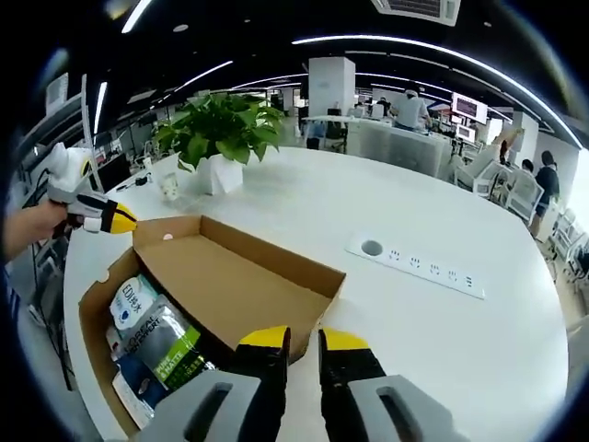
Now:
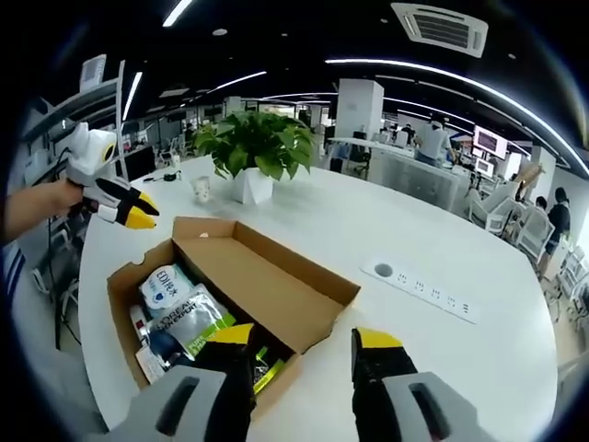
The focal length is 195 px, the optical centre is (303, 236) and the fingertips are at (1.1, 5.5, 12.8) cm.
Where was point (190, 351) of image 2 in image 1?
[158, 375]
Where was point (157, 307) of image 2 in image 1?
[124, 327]
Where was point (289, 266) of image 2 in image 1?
[263, 259]
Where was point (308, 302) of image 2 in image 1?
[288, 298]
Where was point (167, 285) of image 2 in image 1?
[132, 301]
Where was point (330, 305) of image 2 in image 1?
[313, 298]
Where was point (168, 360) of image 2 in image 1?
[141, 387]
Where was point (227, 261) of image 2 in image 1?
[191, 262]
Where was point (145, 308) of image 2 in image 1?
[117, 330]
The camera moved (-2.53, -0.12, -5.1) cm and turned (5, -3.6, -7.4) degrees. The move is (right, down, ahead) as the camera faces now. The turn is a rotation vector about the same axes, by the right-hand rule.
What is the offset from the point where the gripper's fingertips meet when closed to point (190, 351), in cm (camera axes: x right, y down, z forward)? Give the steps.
Same point in image 1: (158, 375)
Lens distortion: too large to triangulate
Depth: about 16.1 cm
Right of the camera: about -12.5 cm
Down from the camera: about 12.7 cm
Offset = (right, down, depth) - fingertips = (-12.5, 12.7, 16.1) - (1.1, 5.5, 12.8) = (-13.6, 7.2, 3.3) cm
Between the fingers? no
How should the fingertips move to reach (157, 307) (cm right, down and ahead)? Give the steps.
Same point in image 1: (124, 327)
Lens distortion: too large to triangulate
Depth: about 19.7 cm
Right of the camera: about -19.8 cm
Down from the camera: about 9.6 cm
Offset = (right, down, depth) - fingertips = (-19.8, 9.6, 19.7) - (1.1, 5.5, 12.8) = (-20.9, 4.1, 6.9) cm
Between the fingers? no
